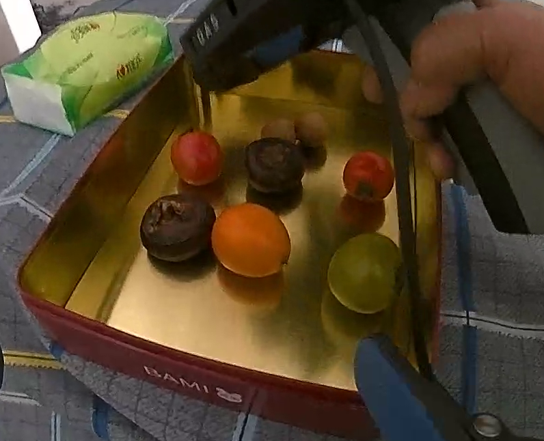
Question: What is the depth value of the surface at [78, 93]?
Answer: About 0.280 m

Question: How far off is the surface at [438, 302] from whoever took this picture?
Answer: About 0.155 m

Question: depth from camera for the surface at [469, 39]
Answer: About 0.114 m

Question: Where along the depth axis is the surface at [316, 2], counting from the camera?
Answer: About 0.135 m

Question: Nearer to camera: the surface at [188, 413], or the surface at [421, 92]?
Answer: The surface at [421, 92]

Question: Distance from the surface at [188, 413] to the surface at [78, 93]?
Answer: About 0.238 m

